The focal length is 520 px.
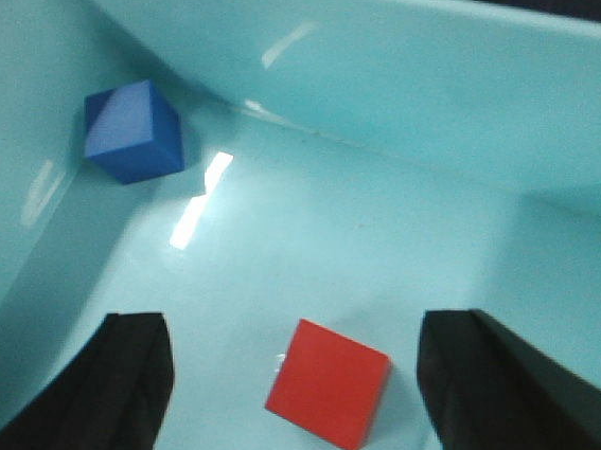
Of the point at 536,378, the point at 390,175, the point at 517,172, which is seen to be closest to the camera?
the point at 536,378

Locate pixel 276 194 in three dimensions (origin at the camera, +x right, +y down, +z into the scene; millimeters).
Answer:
(-12, -16, 264)

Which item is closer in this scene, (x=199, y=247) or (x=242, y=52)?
(x=242, y=52)

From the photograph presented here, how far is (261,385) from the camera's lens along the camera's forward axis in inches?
9.35

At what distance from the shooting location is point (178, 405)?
0.242 meters

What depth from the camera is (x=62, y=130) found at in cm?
27.0

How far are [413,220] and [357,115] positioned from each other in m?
0.056

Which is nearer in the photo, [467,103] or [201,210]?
[467,103]

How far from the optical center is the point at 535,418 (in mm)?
80

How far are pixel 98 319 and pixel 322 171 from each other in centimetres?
13.4

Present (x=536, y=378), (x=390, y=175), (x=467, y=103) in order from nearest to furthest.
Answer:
(x=536, y=378) → (x=467, y=103) → (x=390, y=175)

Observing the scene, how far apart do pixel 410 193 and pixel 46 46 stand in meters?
0.188

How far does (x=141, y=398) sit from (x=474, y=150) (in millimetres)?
179

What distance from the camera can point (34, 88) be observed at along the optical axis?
0.248 m

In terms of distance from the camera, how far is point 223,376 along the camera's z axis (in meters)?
0.242

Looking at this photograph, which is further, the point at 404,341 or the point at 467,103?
the point at 404,341

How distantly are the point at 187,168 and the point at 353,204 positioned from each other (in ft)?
0.301

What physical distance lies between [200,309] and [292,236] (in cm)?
5.6

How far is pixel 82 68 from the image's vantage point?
0.874 ft

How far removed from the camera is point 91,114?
25.9cm

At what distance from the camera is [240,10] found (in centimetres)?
20.4

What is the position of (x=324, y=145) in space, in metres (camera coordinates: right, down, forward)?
(0.012, -0.041, 0.268)

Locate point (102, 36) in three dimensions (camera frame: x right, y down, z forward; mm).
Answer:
(-102, -97, 264)
